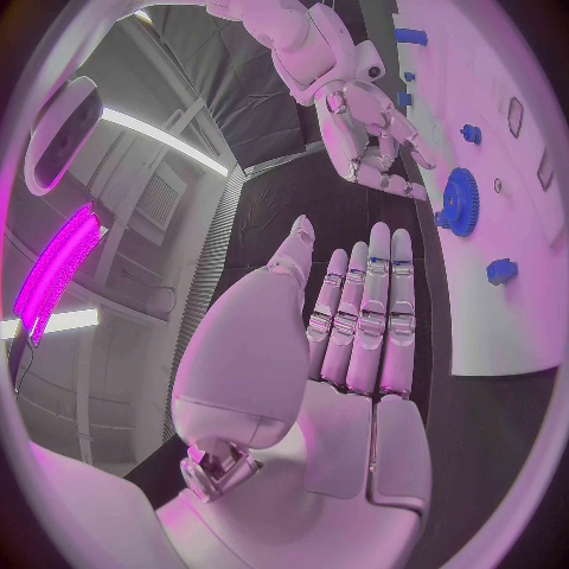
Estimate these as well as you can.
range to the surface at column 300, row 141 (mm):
1065
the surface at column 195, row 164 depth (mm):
1912
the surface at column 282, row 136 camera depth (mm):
1053
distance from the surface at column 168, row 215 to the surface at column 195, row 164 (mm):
732
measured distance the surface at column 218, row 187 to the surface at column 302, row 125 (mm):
1325
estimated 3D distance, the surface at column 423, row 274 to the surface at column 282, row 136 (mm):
1184
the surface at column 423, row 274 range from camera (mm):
537
